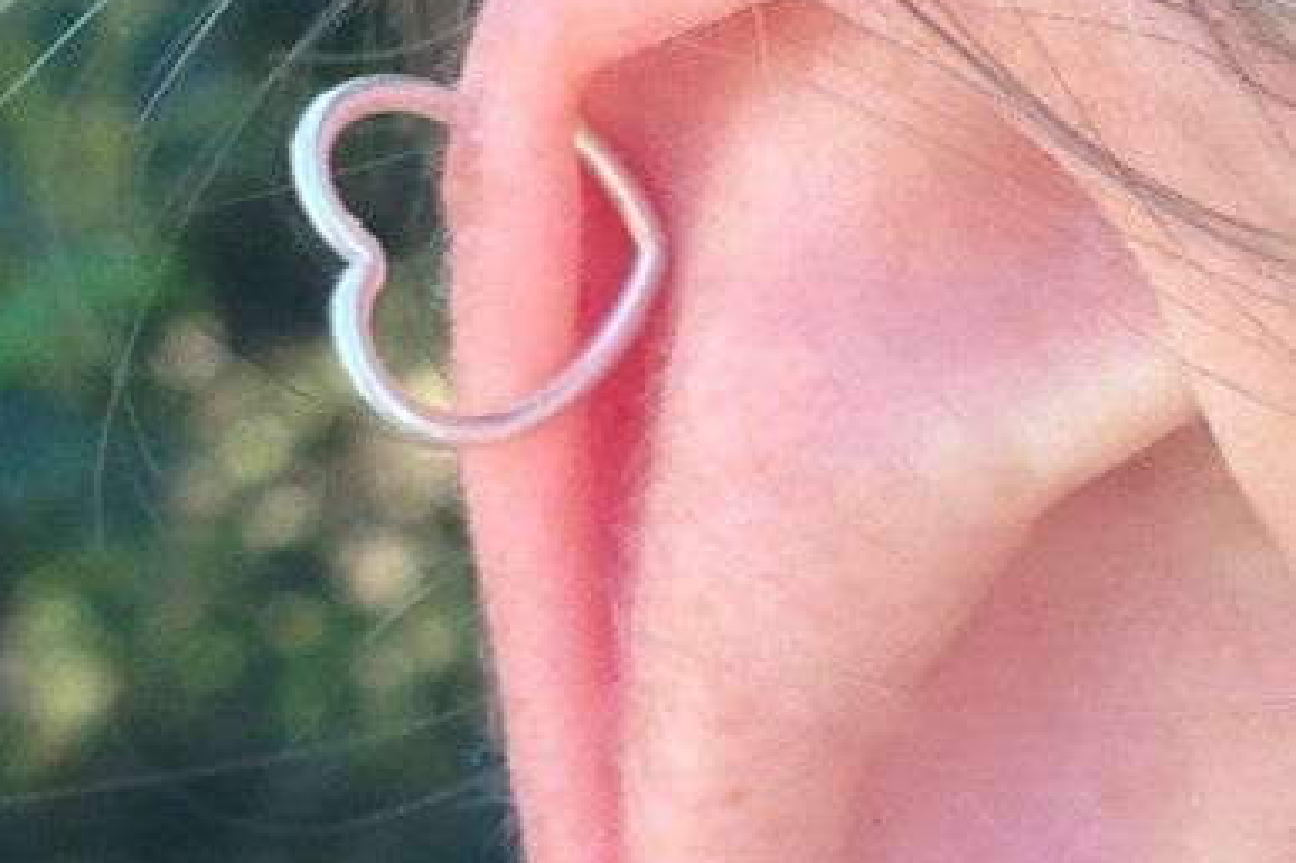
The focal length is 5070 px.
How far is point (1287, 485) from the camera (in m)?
0.14
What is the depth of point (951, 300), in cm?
13.9
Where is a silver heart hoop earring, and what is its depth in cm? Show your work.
Position in the image: (374, 266)
Endpoints: (293, 139), (595, 381)
Size in the image = sqrt((595 - 293)^2 + (381 - 139)^2) = 387 px
Real size ≈ 1.1 cm
Depth = focal length * real size / size in the image = 5070 * 1.1 / 387 = 14.4 cm
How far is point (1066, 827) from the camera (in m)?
0.14
